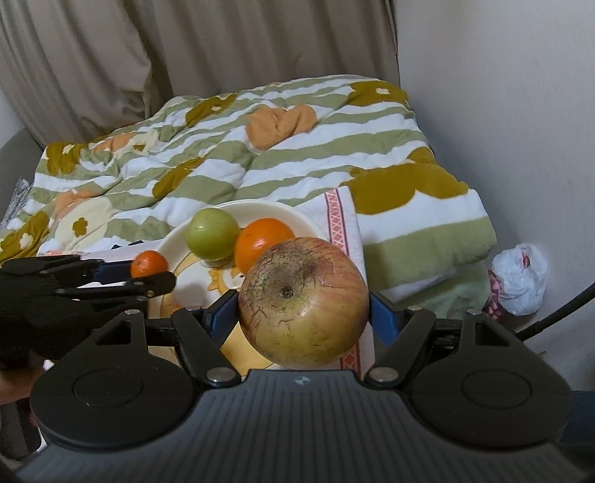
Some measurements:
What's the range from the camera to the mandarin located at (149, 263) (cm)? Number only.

21.0

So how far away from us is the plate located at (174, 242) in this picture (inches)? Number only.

11.3

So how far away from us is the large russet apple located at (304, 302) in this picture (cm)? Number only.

11.0

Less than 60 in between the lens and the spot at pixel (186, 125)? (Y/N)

Y

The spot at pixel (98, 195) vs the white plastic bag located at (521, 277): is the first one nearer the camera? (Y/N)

N

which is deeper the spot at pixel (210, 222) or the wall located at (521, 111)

wall located at (521, 111)

